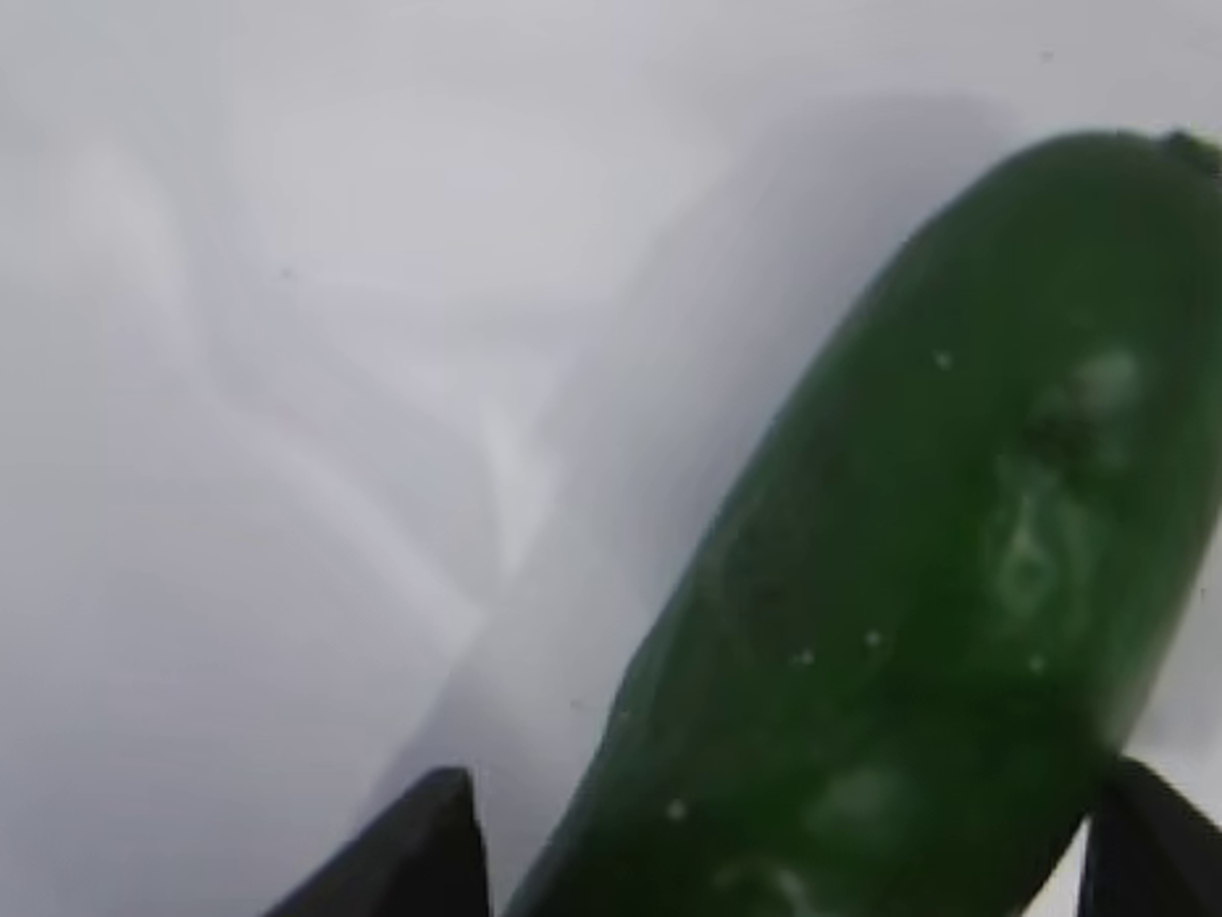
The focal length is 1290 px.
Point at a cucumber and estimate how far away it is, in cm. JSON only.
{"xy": [913, 713], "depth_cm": 9.3}
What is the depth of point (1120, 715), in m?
0.10
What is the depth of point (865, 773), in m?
0.10
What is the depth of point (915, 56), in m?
0.11
